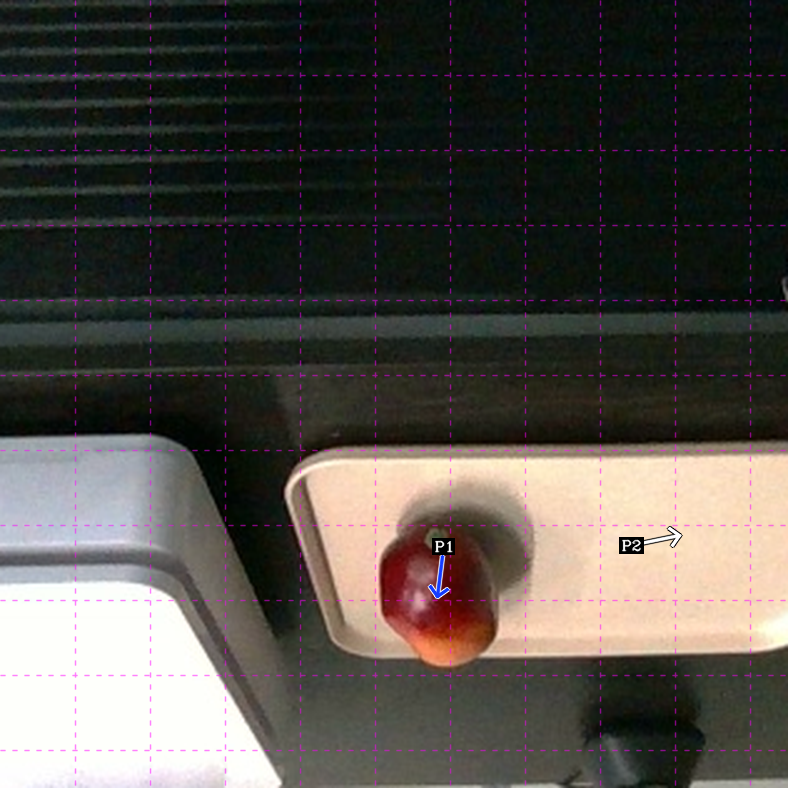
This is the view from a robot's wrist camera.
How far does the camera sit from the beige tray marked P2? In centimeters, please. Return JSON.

{"result_cm": 54.5}

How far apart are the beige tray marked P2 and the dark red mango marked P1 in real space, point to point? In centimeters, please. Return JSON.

{"result_cm": 14.1}

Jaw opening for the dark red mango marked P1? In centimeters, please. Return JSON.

{"result_cm": 6.1}

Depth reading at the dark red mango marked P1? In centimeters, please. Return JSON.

{"result_cm": 49.9}

